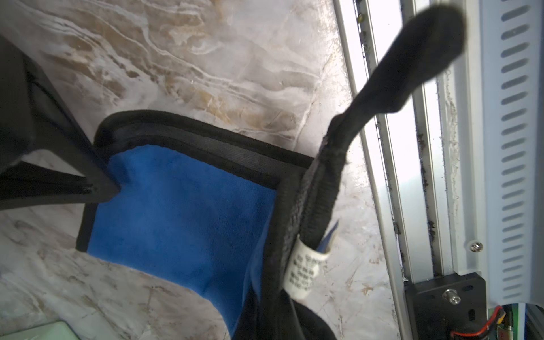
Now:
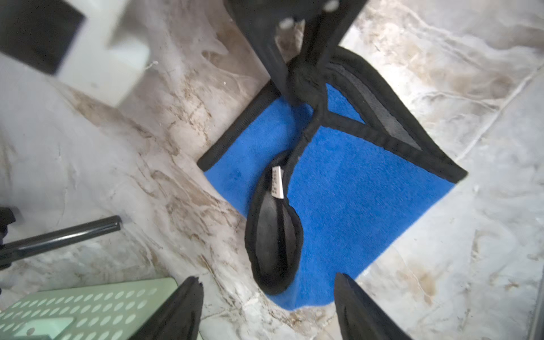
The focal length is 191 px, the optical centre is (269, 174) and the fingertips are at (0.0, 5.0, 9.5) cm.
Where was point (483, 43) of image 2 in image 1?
[260, 87]
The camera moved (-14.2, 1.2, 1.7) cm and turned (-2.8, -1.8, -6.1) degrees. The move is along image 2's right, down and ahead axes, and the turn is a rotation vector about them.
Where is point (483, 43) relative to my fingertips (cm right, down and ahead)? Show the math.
Same point in image 1: (260, 87)
Lens distortion: small
Without the rotation = (260, 87) rotated by (2.8, 1.8, 6.1) degrees = (276, 75)
Shift in x = 276 - 483 = -207 px
Pixels from centre = 276 - 269 = 7 px
Depth = (focal length * move right - pixels from centre * move ahead) / shift = (191 * (-14.2) - 7 * 1.7) / (-207) = (-2712.2 - 11.9) / (-207) = -2724.1 / (-207) = 13.2 cm
Right of the camera ~ 14.9 cm
Down from the camera ~ -8.6 cm
Offset = (right, down, depth) - fingertips = (14.9, -8.6, 13.2) - (0.0, 5.0, 9.5) = (14.9, -13.6, 3.7) cm
Would the fingertips close on that exact spot? no
